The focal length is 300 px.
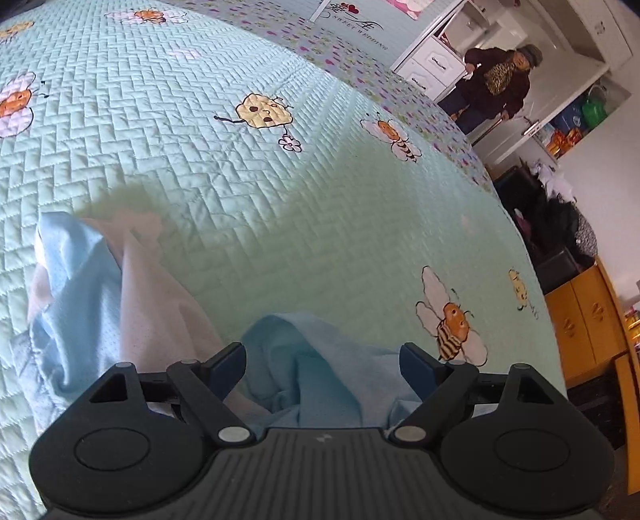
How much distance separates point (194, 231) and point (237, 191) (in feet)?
0.203

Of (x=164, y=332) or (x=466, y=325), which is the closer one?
(x=164, y=332)

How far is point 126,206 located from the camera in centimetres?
18.4

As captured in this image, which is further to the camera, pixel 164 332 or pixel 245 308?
pixel 245 308

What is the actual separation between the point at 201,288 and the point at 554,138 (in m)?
2.818

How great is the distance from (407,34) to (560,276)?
1.851m

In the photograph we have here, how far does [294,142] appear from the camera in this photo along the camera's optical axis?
0.344 meters

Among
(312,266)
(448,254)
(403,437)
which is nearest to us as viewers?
(403,437)

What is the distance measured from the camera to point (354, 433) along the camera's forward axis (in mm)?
59

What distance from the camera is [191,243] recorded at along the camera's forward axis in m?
0.201

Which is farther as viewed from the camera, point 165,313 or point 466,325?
point 466,325

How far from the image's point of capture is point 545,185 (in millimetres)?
1425

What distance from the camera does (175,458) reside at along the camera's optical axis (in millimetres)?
46

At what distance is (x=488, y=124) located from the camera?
2.400 m

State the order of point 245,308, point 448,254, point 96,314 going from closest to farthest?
point 96,314 → point 245,308 → point 448,254

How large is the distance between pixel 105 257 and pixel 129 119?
17.1 cm

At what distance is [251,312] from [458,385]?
15.0 cm

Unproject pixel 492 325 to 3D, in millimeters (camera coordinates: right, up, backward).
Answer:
(262, -97, -395)

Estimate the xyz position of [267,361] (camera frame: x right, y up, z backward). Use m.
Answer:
(-0.033, -0.062, -0.177)

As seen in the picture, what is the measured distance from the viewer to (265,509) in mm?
37

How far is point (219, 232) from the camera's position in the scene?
219mm

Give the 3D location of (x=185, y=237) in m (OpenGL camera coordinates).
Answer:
(-0.097, 0.017, -0.200)

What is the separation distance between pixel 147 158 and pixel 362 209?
0.236 metres
